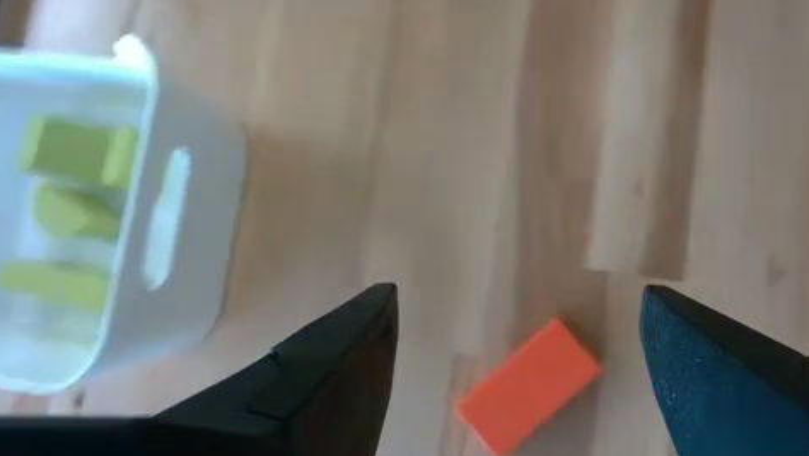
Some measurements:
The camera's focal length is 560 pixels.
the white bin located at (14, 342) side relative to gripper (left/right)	Left
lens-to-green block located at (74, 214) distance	10.5 in
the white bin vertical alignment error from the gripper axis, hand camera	3.6 in down
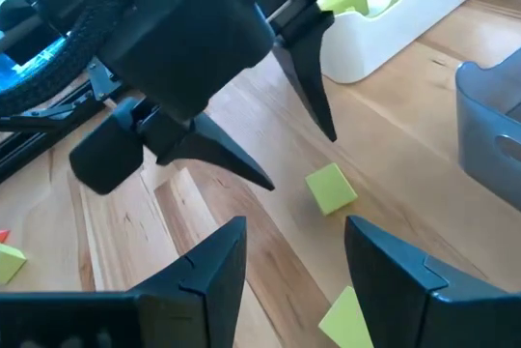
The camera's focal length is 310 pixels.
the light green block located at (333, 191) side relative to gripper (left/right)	Right
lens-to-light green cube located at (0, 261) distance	13.4 in
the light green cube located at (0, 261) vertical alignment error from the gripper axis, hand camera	6.0 in down
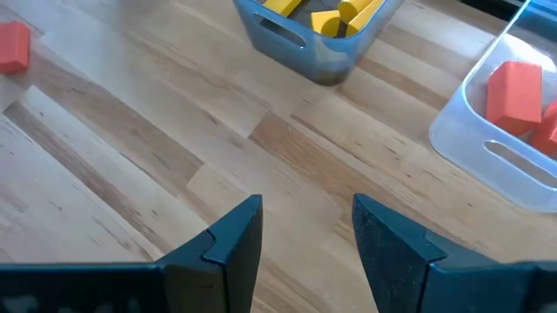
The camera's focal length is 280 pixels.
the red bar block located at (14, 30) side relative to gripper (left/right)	Left
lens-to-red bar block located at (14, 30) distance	13.1 in
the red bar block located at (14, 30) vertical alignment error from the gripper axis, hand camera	3.1 in up
